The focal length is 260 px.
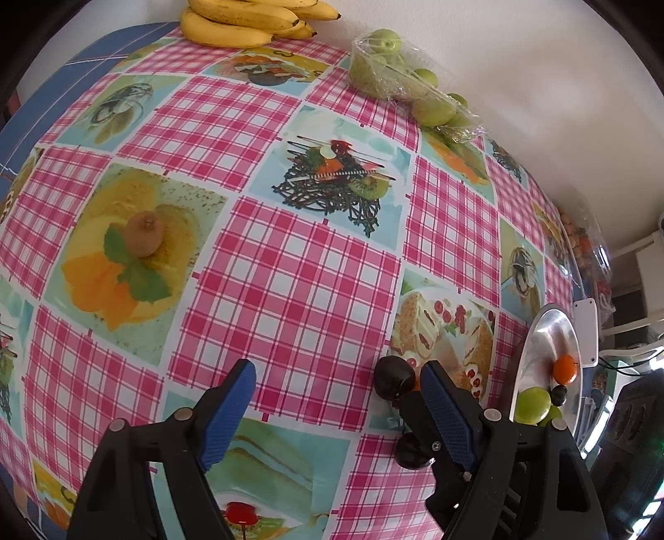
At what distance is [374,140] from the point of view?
0.21m

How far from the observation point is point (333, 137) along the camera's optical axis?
7.64 inches

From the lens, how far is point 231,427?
7.3 centimetres

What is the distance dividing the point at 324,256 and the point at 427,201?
0.388 feet

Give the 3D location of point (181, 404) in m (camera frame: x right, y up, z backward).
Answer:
(-0.088, -0.064, -0.115)

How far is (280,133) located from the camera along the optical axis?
177mm

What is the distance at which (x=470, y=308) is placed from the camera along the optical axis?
0.20m

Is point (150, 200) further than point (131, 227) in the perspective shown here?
Yes

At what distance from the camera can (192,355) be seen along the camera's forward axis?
0.12 metres

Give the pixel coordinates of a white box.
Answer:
[587,332]

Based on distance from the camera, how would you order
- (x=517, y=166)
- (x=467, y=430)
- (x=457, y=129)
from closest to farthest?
(x=467, y=430) < (x=457, y=129) < (x=517, y=166)

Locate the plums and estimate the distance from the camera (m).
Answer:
(394, 377), 0.146 m

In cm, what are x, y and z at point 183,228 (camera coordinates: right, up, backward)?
(-9.7, 4.1, -13.8)

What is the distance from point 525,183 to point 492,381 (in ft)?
1.19

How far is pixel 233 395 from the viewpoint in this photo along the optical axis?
7.9cm

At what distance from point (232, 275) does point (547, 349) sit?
0.36m

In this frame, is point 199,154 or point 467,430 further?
point 199,154

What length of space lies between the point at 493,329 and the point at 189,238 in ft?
0.86

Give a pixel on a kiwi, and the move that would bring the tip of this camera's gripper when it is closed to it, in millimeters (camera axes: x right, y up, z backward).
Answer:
(144, 234), offset (-107, 67, 21)

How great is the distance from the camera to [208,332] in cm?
13.1
